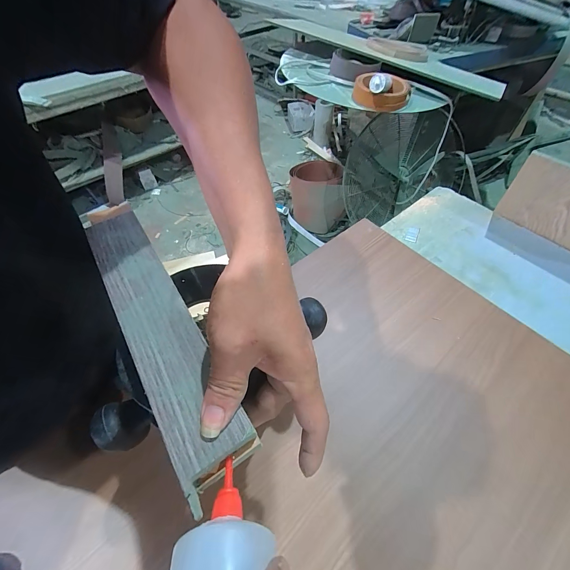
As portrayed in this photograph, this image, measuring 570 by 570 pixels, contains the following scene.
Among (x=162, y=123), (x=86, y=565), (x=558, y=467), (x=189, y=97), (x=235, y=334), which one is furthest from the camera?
(x=162, y=123)

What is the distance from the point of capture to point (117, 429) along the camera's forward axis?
0.285 m

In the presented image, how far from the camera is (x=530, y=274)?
0.715 m

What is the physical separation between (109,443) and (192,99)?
1.036 ft

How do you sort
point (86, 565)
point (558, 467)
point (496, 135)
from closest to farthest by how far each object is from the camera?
1. point (86, 565)
2. point (558, 467)
3. point (496, 135)

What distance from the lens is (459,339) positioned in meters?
0.537

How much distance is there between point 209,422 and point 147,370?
0.066m

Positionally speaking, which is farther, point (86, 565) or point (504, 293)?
point (504, 293)

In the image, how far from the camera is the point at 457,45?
1416mm

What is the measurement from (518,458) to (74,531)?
2.105ft

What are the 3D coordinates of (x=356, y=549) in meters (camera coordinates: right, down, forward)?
(0.093, 0.343, 0.376)

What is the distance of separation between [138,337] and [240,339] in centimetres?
10.6

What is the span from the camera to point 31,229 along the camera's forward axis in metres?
0.229

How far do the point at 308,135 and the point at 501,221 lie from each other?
186.4cm

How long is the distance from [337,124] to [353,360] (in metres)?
2.153

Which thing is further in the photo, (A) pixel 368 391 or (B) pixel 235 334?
(A) pixel 368 391

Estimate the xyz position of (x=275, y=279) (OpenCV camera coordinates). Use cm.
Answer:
(-0.6, -0.4, 18.6)

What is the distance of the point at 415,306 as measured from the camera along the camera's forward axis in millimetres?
587

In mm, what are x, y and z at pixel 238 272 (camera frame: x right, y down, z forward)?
(-30, -8, 183)

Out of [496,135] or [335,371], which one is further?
[496,135]

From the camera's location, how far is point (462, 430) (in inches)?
17.85

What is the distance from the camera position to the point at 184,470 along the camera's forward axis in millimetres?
180

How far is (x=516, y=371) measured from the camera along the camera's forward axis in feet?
1.663
